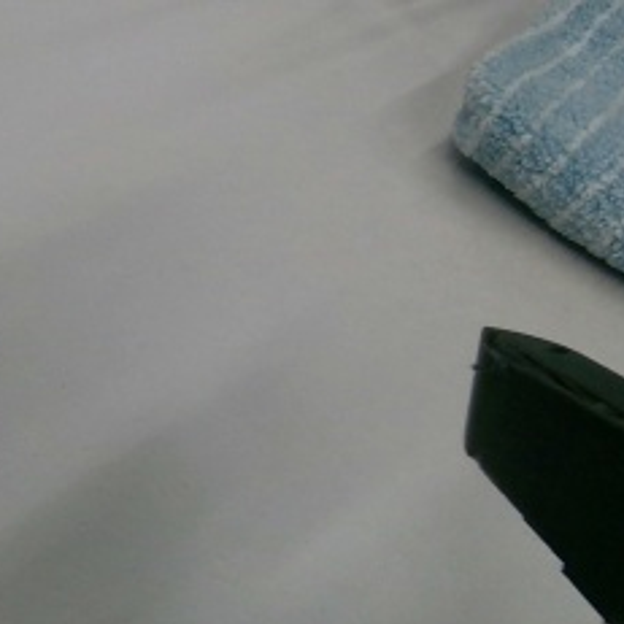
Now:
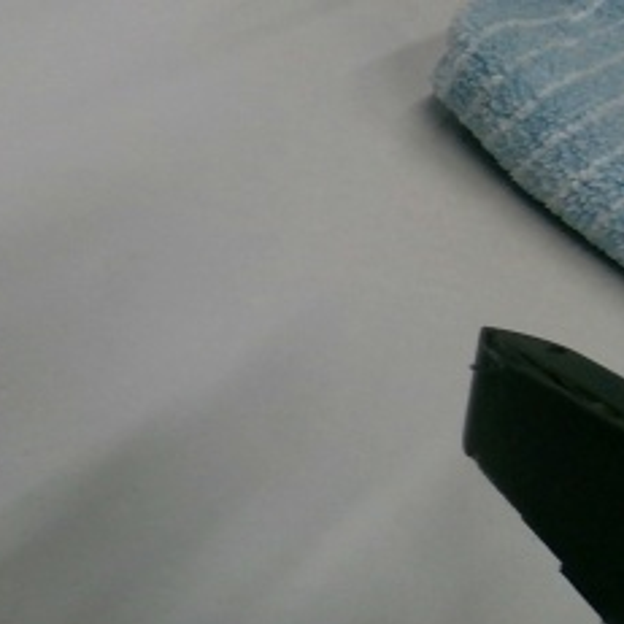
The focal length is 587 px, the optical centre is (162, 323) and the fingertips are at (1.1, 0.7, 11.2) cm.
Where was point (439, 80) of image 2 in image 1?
[463, 138]
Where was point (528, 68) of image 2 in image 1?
[553, 123]
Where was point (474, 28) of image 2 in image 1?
[494, 89]
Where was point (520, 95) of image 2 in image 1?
[550, 152]
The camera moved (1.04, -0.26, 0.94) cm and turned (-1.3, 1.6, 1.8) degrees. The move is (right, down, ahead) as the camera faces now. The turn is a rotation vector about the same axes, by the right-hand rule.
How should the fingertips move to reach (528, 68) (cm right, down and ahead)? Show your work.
In image 1: (553, 123)
Lens distortion: too large to triangulate
Estimated depth ≈ 18.4 cm
Right of the camera ≈ 11.6 cm
Down from the camera ≈ -8.1 cm
Offset = (right, down, depth) - fingertips = (11.6, -8.1, 18.4) - (1.1, 0.7, 11.2) = (10.5, -8.8, 7.2) cm
Between the fingers? no
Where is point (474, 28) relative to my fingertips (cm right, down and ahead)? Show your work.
In image 1: (494, 89)
Lens distortion: too large to triangulate
Estimated depth ≈ 18.6 cm
Right of the camera ≈ 10.0 cm
Down from the camera ≈ -9.5 cm
Offset = (right, down, depth) - fingertips = (10.0, -9.5, 18.6) - (1.1, 0.7, 11.2) = (8.9, -10.2, 7.4) cm
Between the fingers? no
